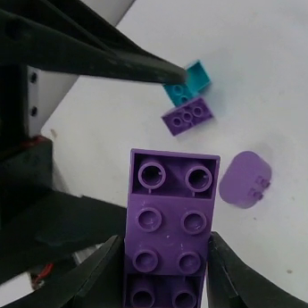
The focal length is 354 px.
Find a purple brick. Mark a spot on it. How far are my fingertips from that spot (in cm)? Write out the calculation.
Where the fingertips would meet: pixel (166, 241), depth ≈ 14.9 cm
Purple brick: pixel (166, 211), depth ≈ 12.7 cm
Forward = object depth − fingertip depth = 12.7 − 14.9 = -2.2 cm
Right of the fingertips ≈ 0.1 cm
Down from the fingertips ≈ -1.4 cm
Straight-line distance = √(forward² + right² + down²) = √((-2.2)² + 0.1² + (-1.4)²) = 2.6 cm
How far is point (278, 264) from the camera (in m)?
0.38
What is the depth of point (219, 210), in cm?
43.2
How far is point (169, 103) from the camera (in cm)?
52.2
